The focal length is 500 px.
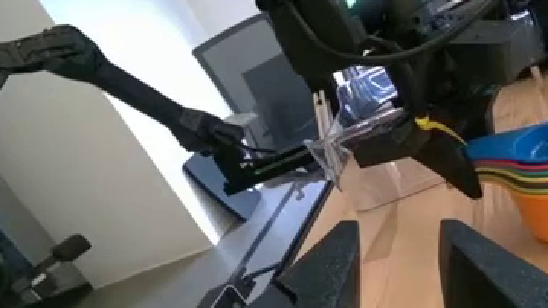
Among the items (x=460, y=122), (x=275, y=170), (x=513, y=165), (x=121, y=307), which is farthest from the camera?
(x=121, y=307)

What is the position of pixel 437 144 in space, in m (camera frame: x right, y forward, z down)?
(0.125, 0.363, -0.008)

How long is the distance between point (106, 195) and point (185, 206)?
54.6cm

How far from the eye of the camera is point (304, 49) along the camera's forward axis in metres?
0.326

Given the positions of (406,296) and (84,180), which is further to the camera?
(84,180)

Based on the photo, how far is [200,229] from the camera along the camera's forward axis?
3.379 metres

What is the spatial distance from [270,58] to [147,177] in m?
1.368

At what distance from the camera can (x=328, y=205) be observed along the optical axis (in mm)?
662

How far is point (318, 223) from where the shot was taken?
2.066 feet

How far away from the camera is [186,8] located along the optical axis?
143.07 inches

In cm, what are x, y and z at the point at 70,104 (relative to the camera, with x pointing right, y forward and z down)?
(-120.1, 324.3, -30.0)

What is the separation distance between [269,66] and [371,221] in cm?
189.3

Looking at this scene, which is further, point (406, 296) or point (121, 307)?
point (121, 307)

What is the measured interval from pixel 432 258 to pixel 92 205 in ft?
11.142

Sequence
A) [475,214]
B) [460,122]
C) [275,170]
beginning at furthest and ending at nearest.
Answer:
[275,170] → [475,214] → [460,122]

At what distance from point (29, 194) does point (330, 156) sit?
3379 mm

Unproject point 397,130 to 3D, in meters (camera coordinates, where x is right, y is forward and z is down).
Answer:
(0.084, 0.326, -0.016)

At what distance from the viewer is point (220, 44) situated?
95.42 inches

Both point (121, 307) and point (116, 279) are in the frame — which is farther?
point (116, 279)

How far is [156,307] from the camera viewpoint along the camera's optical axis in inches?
120.10

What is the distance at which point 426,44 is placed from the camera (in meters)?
0.333

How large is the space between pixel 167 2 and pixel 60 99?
3.078 feet

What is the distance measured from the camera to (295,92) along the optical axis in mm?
2373
